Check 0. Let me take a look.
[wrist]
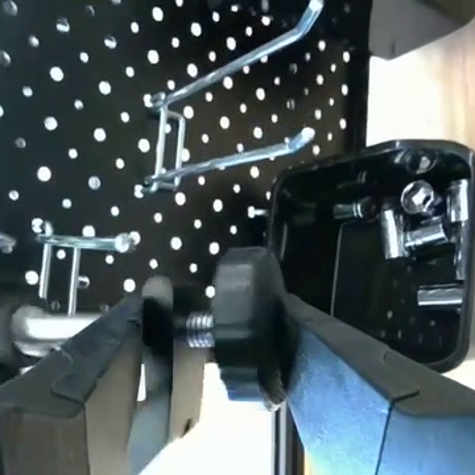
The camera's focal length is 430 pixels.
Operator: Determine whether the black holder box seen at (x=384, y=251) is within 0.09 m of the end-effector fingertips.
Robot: No.
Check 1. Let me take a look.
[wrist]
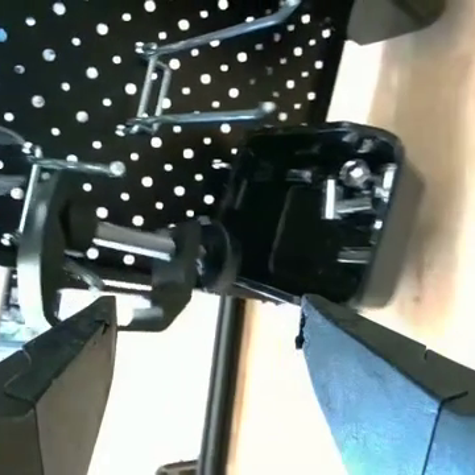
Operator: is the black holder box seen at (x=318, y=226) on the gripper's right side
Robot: Yes.
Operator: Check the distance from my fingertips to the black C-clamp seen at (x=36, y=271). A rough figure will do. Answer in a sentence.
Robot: The Euclidean distance from the gripper fingertips to the black C-clamp seen at (x=36, y=271) is 0.09 m.
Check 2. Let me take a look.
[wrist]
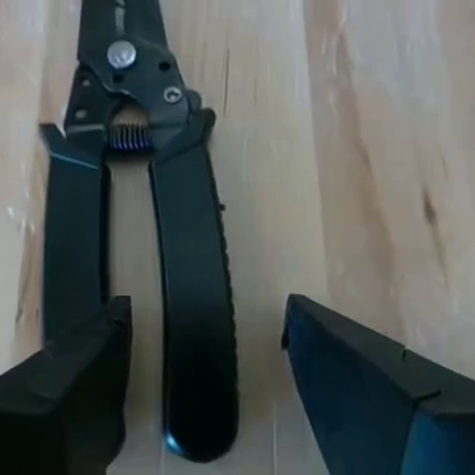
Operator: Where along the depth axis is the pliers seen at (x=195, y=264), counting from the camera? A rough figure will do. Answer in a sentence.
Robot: Looking through the camera, the pliers seen at (x=195, y=264) is about 0.11 m away.
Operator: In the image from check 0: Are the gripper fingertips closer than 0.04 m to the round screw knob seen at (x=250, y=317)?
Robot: Yes.
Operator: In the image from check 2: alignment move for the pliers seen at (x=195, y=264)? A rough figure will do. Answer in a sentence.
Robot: To face the pliers seen at (x=195, y=264) head-on, the hand should translate 0.00 m left and 0.01 m up.
